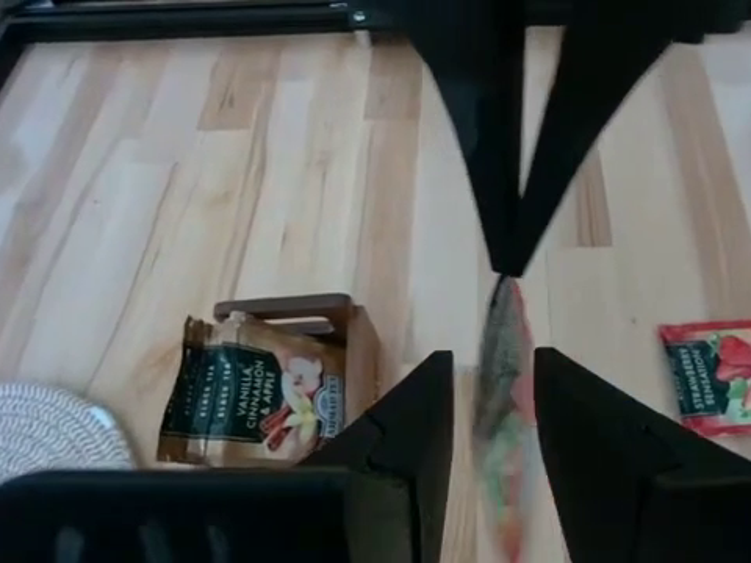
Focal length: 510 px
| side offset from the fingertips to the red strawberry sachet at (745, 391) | 152 mm right |
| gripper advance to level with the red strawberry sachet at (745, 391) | 145 mm |
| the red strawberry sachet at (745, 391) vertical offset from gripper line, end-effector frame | 94 mm down |
